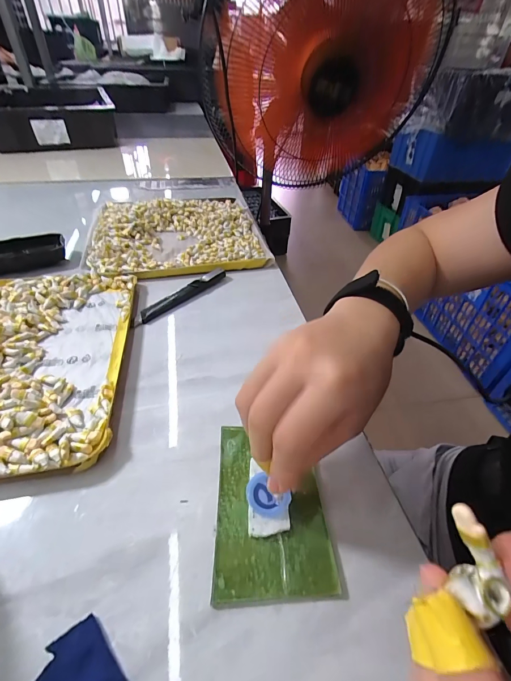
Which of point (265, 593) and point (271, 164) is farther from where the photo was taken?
point (271, 164)

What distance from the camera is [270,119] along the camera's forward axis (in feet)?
2.630

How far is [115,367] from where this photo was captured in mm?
287

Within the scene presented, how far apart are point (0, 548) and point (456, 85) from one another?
6.825ft

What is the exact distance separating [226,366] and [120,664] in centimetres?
19.9

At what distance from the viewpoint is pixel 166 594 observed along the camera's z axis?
174mm

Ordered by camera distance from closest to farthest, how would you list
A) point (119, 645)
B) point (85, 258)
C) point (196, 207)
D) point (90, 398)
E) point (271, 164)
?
point (119, 645), point (90, 398), point (85, 258), point (196, 207), point (271, 164)

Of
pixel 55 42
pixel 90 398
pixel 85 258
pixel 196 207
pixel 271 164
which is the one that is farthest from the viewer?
pixel 55 42

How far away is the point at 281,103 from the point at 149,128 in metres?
0.582

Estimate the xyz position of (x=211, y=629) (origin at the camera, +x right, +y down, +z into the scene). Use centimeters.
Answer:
(-2.2, 14.7, 16.4)

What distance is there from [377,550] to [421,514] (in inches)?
7.56

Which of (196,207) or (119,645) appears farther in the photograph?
(196,207)

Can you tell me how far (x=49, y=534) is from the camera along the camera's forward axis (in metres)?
0.193

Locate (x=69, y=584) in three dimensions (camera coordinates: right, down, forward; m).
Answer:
(-0.101, 0.132, 0.175)

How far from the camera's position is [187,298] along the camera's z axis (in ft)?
1.200

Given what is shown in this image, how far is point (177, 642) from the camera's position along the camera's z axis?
0.159 m

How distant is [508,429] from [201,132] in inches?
59.96

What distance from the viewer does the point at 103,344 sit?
0.306 metres

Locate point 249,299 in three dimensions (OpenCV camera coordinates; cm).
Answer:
(-0.7, -4.8, 37.8)

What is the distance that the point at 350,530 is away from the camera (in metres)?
0.200

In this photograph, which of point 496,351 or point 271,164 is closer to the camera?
point 271,164

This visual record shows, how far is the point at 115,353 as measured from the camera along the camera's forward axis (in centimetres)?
30.1

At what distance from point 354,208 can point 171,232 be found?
83.37 inches
